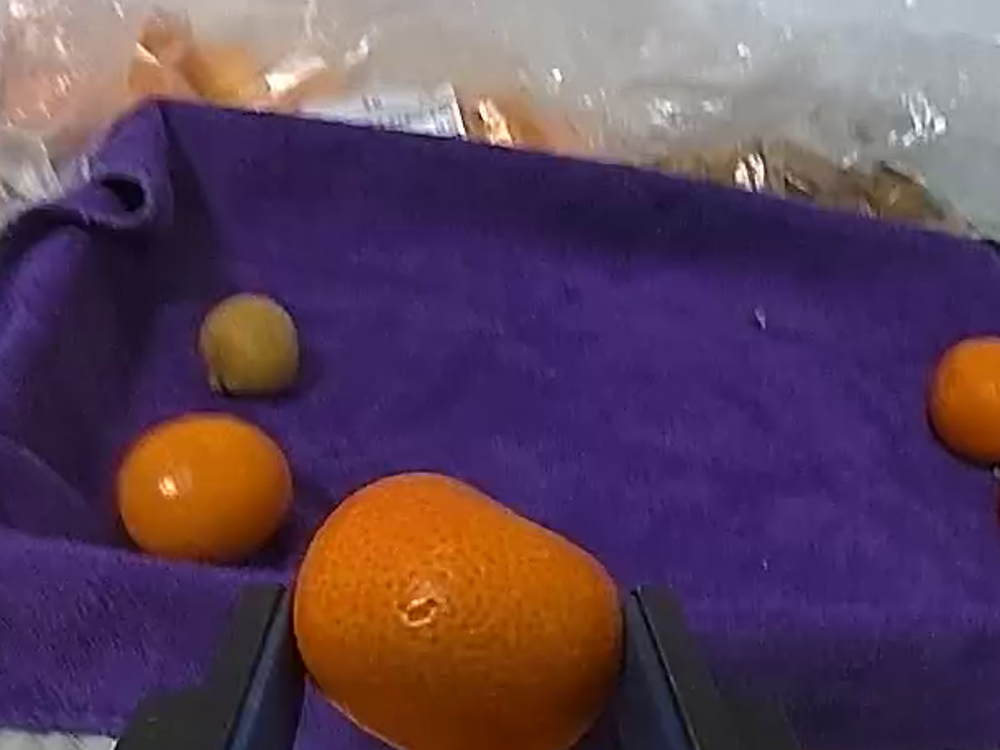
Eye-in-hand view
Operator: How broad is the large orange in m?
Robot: 0.037 m
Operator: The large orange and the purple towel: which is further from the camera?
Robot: the purple towel
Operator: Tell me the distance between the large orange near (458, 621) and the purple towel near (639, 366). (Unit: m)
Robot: 0.211 m
